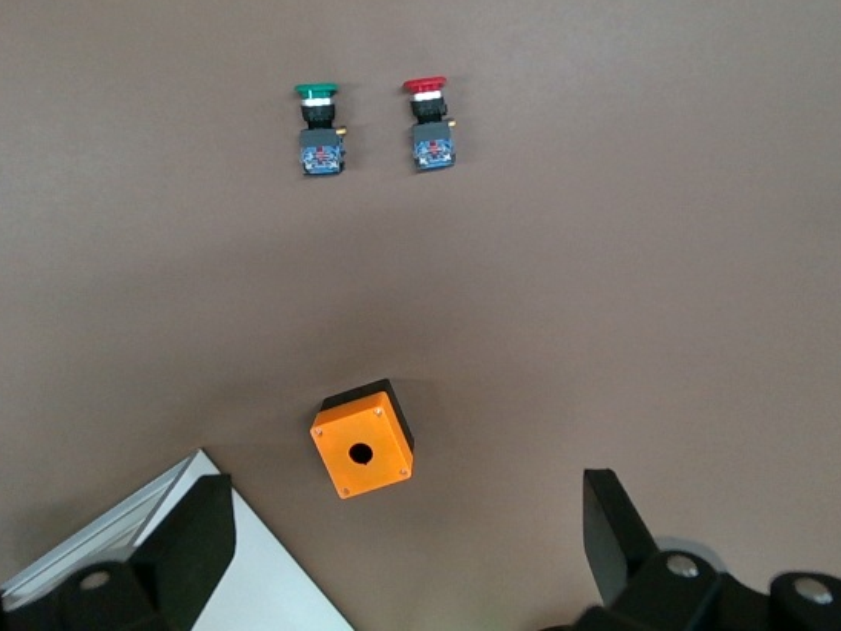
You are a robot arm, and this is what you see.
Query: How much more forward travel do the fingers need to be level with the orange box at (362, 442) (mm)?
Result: Roughly 367mm ahead of the tips.
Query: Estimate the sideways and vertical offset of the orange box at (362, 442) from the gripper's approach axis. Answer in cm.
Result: Move 6.4cm left and 14.7cm down.
